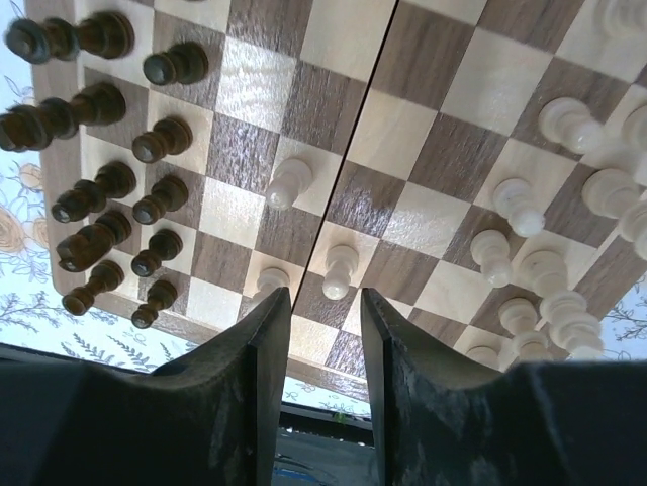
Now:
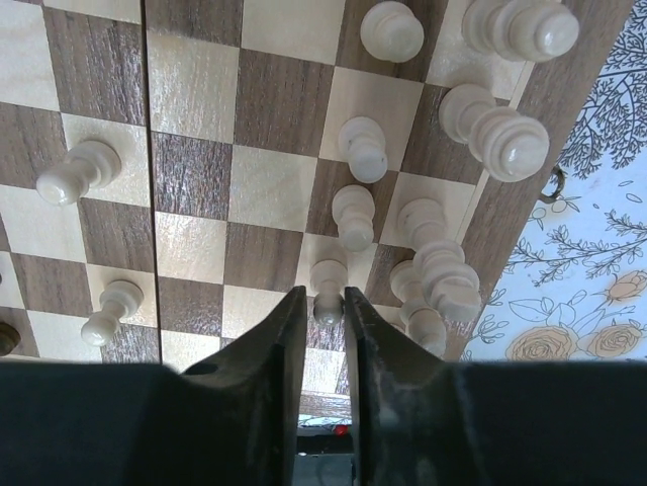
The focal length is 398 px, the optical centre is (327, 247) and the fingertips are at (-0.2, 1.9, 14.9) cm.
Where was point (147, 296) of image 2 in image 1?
[292, 285]
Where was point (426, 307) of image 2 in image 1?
[538, 341]
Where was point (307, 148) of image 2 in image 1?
[466, 195]
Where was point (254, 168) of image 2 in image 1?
[417, 202]
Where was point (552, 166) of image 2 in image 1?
out of view
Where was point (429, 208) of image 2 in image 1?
[554, 260]
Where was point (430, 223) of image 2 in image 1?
[557, 274]
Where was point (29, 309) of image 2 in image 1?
[193, 276]
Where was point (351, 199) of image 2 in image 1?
[494, 242]
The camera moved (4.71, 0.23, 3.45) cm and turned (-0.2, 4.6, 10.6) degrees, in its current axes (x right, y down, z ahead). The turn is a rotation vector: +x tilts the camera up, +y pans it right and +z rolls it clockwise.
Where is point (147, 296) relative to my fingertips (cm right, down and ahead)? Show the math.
Match in image 1: (292, 285)
Lens distortion: small
Without the rotation = (292, 285) rotated by (0.2, -4.6, -10.6) degrees = (267, 293)
Shift in x = 267 - 147 = 120 px
Pixels from centre = 267 - 327 = -60 px
Depth = (focal length * move right - pixels from centre * move ahead) / shift = (398 * 4.71 - (-60) * 3.45) / 120 = (1874.58 - (-207)) / 120 = 2081.58 / 120 = 17.3 cm
Right of the camera = (x - centre x) * depth / focal length = (147 - 327) * 17.3 / 398 = -7.8 cm
Down from the camera = (y - centre y) * depth / focal length = (296 - 247) * 17.3 / 398 = 2.1 cm
From the fingertips = (right, down, depth) - fingertips = (-7.8, 2.1, 17.3) - (-0.2, 1.9, 14.9) = (-7.6, 0.2, 2.4) cm
Between the fingers? no
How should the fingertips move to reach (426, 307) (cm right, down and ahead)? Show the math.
Match in image 1: (538, 341)
Lens distortion: small
Without the rotation = (538, 341) rotated by (0.2, -4.6, -10.6) degrees = (511, 300)
Shift in x = 511 - 426 = 85 px
Pixels from centre = 511 - 327 = 184 px
Depth = (focal length * move right - pixels from centre * move ahead) / shift = (398 * 4.71 - 184 * 3.45) / 85 = (1874.58 - 634.8) / 85 = 1239.78 / 85 = 14.6 cm
Right of the camera = (x - centre x) * depth / focal length = (426 - 327) * 14.6 / 398 = 3.6 cm
Down from the camera = (y - centre y) * depth / focal length = (307 - 247) * 14.6 / 398 = 2.2 cm
From the fingertips = (right, down, depth) - fingertips = (3.6, 2.2, 14.6) - (-0.2, 1.9, 14.9) = (3.8, 0.3, -0.3) cm
Between the fingers? maybe
